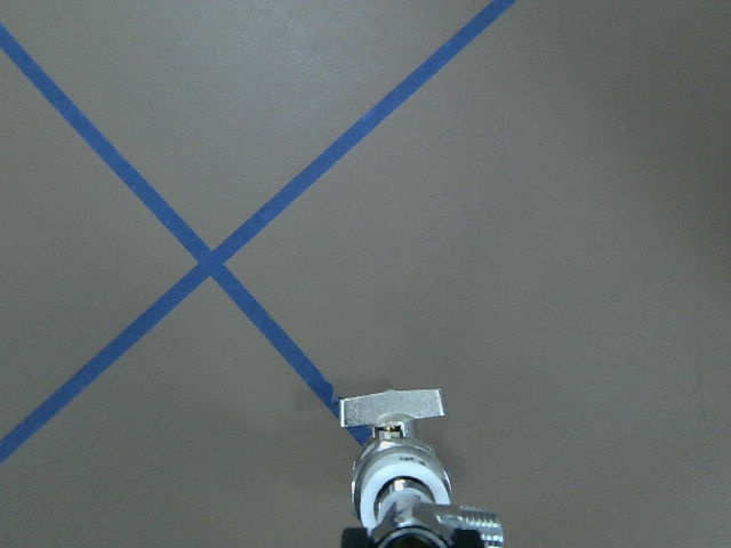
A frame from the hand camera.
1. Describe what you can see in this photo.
A shiny silver metal fitting with a flat handle, a white ring and a threaded end is at the bottom of the view, next to dark parts at the edge. Behind it is a plain grey surface marked with two crossing blue lines. The rest of the surface is empty.
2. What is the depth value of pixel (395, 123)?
313 mm
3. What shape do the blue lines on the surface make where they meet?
An X, or cross
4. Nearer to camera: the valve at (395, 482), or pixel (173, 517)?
The valve at (395, 482)
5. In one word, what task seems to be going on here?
Grasping
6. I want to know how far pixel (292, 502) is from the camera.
287 mm
